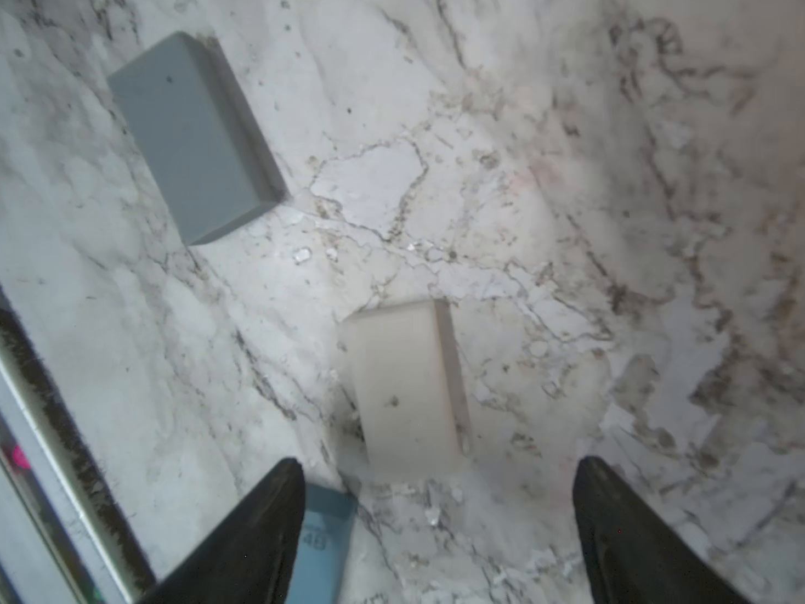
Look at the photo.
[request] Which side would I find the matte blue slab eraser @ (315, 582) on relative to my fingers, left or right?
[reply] Left.
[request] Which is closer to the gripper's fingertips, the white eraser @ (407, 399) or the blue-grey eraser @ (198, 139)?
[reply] The white eraser.
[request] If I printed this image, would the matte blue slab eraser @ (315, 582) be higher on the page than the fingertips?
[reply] No.
